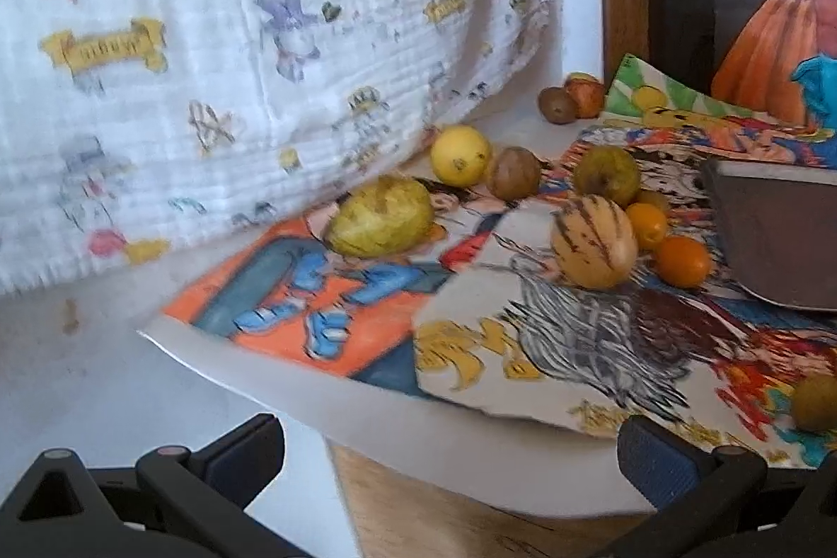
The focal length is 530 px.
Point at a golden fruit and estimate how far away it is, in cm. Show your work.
Pixel: (593, 243)
Endpoints: (578, 197), (608, 288)
Size in the image = √((608 - 578)² + (288 - 197)²) = 96 px
True size ≈ 5.2 cm
Distance from the camera = focal length × true size / size in the image = 530 × 5.2 / 96 = 28.7 cm
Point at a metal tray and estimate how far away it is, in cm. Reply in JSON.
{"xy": [809, 239], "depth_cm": 33.9}
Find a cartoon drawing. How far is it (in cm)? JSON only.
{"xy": [287, 22], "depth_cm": 28.6}
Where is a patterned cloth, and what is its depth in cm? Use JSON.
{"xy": [161, 25], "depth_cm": 21.8}
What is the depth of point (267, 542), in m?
0.07
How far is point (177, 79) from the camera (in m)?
0.24
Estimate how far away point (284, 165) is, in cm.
31.6
